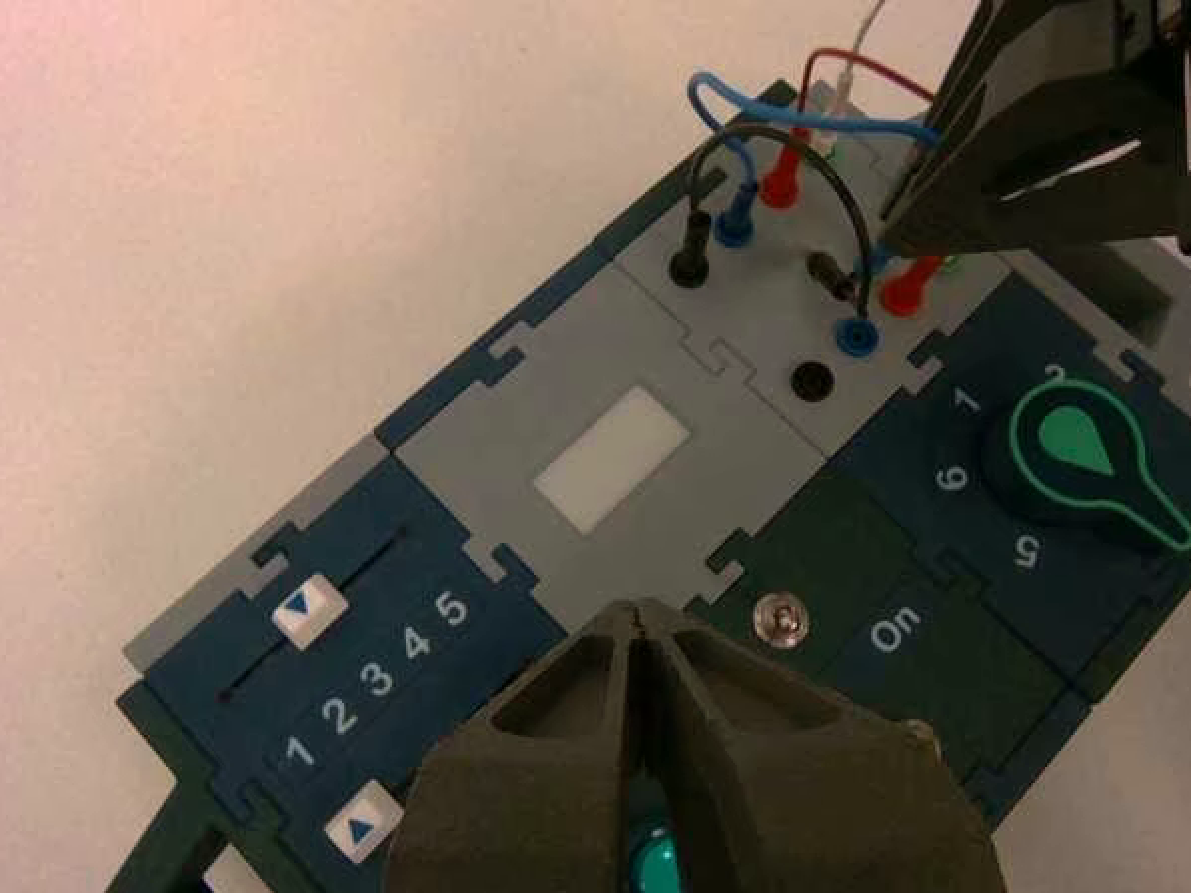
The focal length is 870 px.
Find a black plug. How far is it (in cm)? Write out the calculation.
Position in the image: (690, 264)
Opposite edges: (688, 286), (692, 213)
Apparent size = sqrt((692 - 688)**2 + (286 - 213)**2) = 73 px
Real size ~ 2.4 cm
Distance from the camera = focal length * real size / apparent size = 870 * 2.4 / 73 = 28.6 cm
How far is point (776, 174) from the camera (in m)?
0.30
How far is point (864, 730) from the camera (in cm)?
8.6
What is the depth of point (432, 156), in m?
0.40
